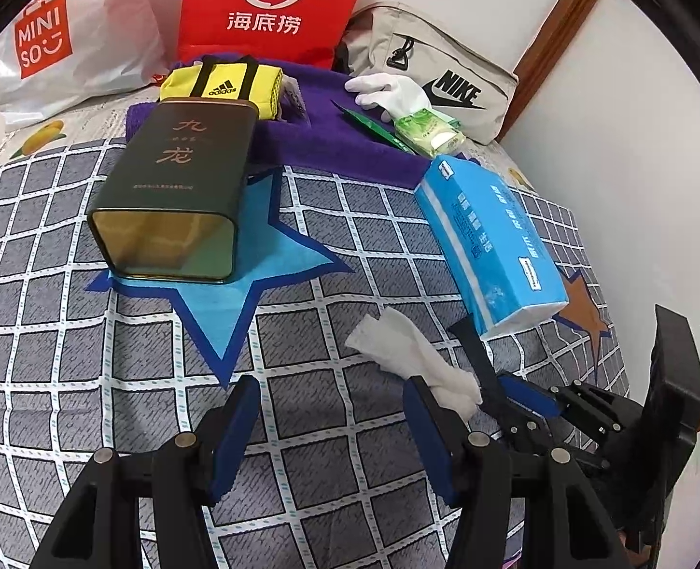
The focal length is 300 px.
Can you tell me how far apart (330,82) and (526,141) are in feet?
1.819

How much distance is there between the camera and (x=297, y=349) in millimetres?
161

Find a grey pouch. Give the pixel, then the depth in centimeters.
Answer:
(438, 72), 36.6 centimeters

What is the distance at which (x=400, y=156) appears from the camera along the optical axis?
9.85 inches

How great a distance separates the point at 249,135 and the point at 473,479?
0.195 m

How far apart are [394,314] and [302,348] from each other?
62 mm

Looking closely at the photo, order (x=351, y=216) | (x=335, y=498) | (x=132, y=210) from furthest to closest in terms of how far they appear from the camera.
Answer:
1. (x=351, y=216)
2. (x=335, y=498)
3. (x=132, y=210)

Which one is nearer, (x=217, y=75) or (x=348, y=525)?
(x=348, y=525)

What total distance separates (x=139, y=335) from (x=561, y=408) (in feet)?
0.915

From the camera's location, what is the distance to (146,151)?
0.121 meters

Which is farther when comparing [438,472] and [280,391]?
[280,391]

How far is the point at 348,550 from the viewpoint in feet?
0.356

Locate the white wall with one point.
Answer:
(626, 139)

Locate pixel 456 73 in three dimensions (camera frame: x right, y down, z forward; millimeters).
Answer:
(180, -348, 373)

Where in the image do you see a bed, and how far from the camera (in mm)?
(95,356), 111 mm

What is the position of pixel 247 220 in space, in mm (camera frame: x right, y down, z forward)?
(-71, -45, 197)

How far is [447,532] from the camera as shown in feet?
0.426

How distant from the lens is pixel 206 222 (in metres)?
0.122

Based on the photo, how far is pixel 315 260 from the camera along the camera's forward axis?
0.197 meters

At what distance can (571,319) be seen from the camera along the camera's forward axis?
0.287 meters
